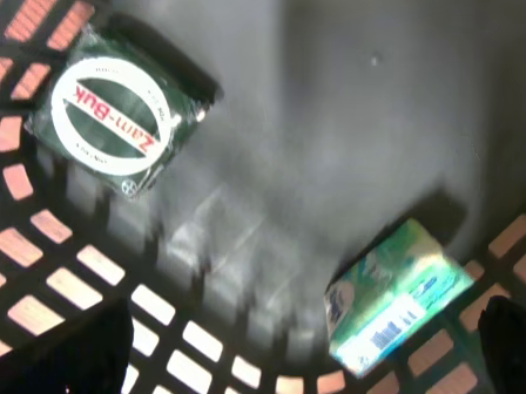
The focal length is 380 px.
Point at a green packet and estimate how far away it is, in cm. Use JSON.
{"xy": [400, 284], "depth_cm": 18.8}
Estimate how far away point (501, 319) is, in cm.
8.3
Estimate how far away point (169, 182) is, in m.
0.218
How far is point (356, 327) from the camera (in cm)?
19.3
